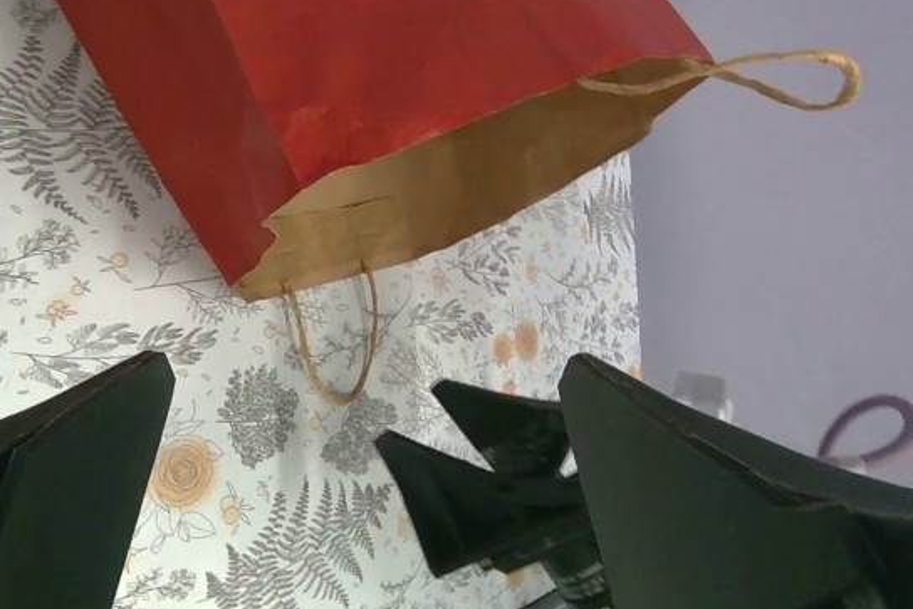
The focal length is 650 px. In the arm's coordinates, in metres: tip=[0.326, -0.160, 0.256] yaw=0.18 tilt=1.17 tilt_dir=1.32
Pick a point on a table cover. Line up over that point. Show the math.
Table cover: pixel (19, 254)
Going straight down, the gripper lands at: (25, 358)
Offset right in the picture ≈ -0.006 m
Offset up in the picture ≈ 0.052 m
Picture right, in the arm's axes = (cos(yaw), sin(yaw)) = (cos(0.18), sin(0.18)) = (0.984, 0.179)
Picture up, in the arm's axes = (-sin(yaw), cos(yaw)) = (-0.179, 0.984)
Move = offset right × picture right + offset up × picture up = -0.006 × (0.984, 0.179) + 0.052 × (-0.179, 0.984) = (-0.015, 0.050) m
Target = tip + move = (0.326, -0.160) + (-0.015, 0.050) = (0.311, -0.110) m
Length of the move = √((-0.015)² + 0.050²) = 0.052 m
Lined up to begin with (within 0.02 m)? 0.052 ≥ 0.02, so no
